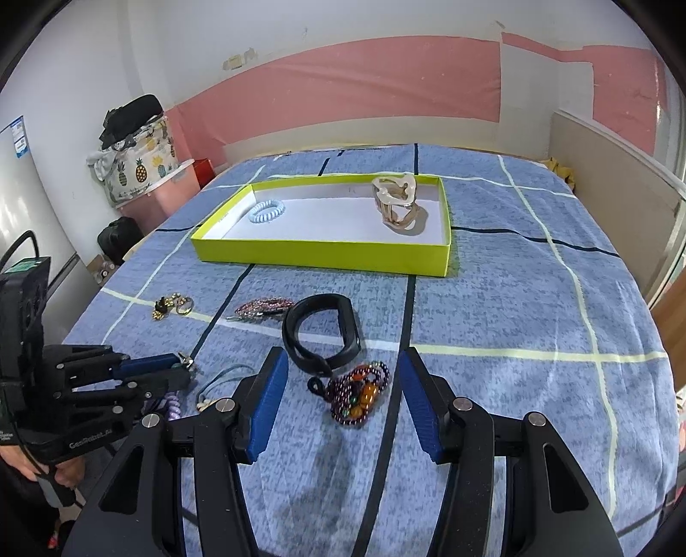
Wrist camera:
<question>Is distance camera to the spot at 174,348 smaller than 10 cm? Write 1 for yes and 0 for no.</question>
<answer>0</answer>
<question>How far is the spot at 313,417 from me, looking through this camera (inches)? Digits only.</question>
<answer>5.8</answer>
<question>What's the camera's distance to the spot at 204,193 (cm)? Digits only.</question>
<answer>48.4</answer>
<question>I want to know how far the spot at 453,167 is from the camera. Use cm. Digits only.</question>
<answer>39.2</answer>
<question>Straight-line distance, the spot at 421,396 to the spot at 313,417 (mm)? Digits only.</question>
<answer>88</answer>
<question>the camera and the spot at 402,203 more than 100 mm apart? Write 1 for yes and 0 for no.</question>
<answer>1</answer>
